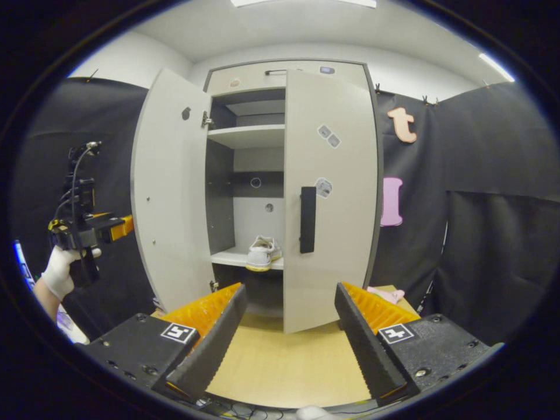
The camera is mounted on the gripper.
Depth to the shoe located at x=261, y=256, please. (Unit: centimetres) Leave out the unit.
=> 46.0
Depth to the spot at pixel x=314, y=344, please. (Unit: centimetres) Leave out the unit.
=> 43.5
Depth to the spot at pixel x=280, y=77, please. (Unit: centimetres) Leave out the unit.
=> 46.5
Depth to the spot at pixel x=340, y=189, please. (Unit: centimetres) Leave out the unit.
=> 37.1
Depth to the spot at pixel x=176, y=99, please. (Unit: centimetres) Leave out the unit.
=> 33.6
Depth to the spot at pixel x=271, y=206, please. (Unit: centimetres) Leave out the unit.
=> 74.6
